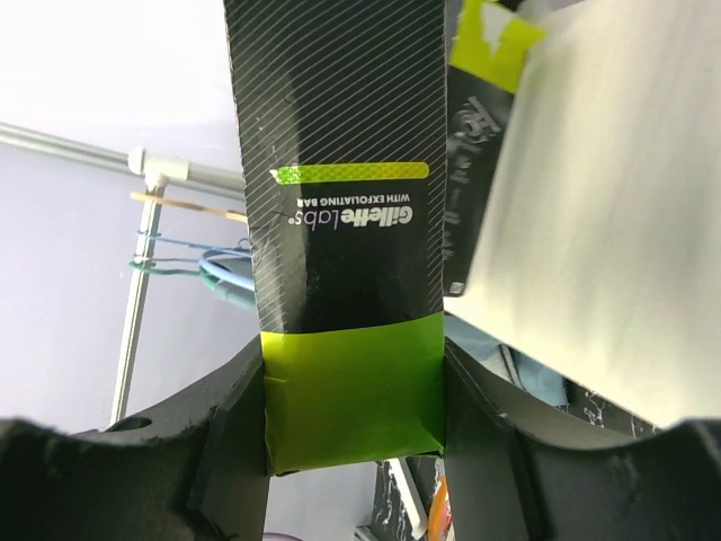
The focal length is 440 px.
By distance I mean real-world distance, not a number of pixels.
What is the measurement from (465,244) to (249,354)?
229 millimetres

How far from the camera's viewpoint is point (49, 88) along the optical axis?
0.659 meters

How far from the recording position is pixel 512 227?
270mm

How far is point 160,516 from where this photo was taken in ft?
0.206

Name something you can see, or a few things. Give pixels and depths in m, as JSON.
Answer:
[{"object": "gripped black-and-green box", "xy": [349, 259], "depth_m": 0.103}]

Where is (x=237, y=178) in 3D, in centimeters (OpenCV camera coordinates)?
(-15.9, -12.0, 54.7)

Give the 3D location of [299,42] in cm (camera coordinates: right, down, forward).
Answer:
(-1.4, -5.0, 9.4)

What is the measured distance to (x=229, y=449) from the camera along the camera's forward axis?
0.280ft

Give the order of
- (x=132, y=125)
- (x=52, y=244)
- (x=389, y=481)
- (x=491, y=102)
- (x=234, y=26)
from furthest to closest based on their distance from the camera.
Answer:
(x=389, y=481)
(x=52, y=244)
(x=132, y=125)
(x=491, y=102)
(x=234, y=26)

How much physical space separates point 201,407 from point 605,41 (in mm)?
263

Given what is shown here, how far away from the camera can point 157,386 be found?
865 mm

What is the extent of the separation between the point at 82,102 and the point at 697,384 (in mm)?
819

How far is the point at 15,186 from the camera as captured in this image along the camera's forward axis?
75.8cm

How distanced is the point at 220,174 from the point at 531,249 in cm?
41.3

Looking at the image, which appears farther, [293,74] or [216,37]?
[216,37]

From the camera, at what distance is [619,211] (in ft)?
0.682

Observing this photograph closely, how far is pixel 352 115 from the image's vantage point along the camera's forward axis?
9.8 cm

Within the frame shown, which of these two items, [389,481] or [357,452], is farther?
[389,481]
